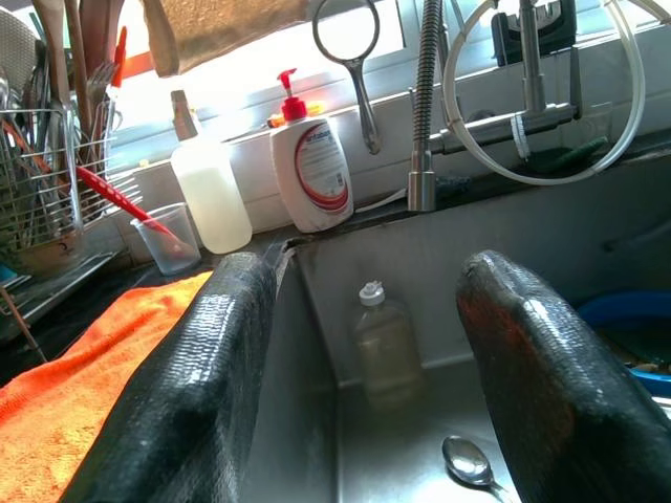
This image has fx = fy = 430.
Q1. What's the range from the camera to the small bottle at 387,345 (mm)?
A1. 498 mm.

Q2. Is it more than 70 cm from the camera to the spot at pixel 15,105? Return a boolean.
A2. False

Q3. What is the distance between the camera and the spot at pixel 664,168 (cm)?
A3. 48.4 cm.

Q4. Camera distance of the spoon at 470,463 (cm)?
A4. 42.2 cm.

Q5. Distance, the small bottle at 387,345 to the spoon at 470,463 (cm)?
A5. 15.0 cm.

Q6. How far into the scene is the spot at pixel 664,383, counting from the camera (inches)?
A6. 15.8 in.

